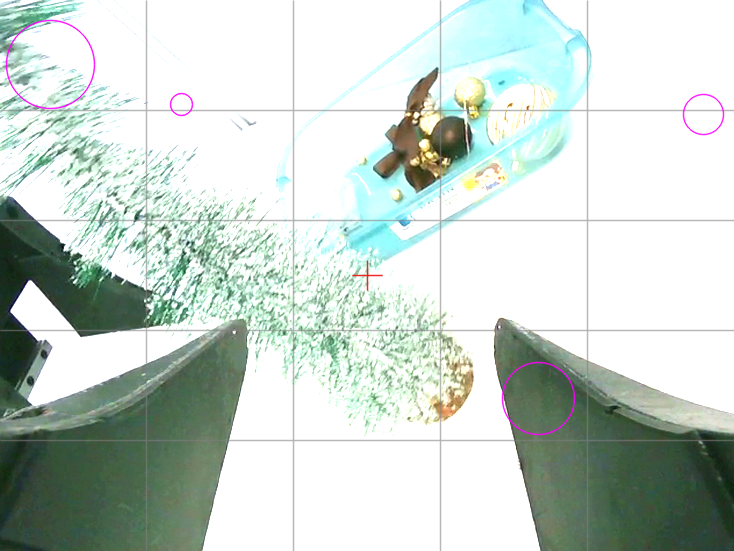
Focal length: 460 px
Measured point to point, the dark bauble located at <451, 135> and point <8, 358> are 17 in apart.
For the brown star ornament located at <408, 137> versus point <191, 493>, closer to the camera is point <191, 493>.
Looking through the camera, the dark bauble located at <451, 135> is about 20 in away.
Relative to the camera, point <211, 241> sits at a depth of 9 in.
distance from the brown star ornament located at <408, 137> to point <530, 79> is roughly 6 in
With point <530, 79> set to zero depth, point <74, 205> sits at -13 in.
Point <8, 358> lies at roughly 11 in from the camera.
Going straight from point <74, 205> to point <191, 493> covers 6 in.
